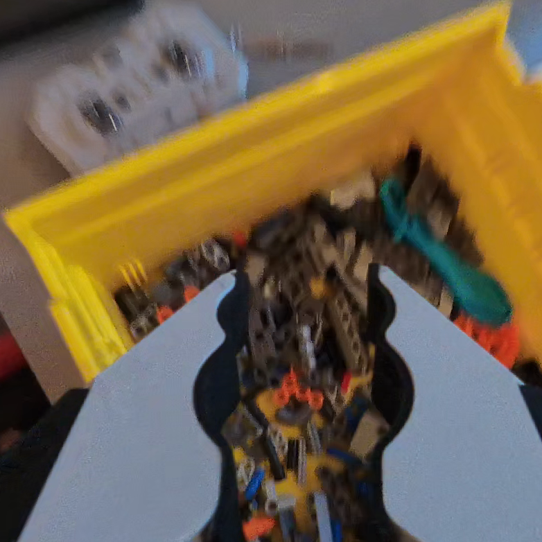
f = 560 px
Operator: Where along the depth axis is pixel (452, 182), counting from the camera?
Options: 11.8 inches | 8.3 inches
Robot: 11.8 inches
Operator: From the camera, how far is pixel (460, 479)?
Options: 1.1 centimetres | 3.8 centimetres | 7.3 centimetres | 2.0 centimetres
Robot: 7.3 centimetres
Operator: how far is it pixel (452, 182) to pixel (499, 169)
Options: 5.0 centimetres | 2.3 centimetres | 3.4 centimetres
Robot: 3.4 centimetres
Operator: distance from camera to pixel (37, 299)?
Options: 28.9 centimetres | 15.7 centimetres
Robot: 28.9 centimetres
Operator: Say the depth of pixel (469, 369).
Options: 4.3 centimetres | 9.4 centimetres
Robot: 9.4 centimetres
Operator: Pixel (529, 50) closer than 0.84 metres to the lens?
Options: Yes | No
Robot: Yes
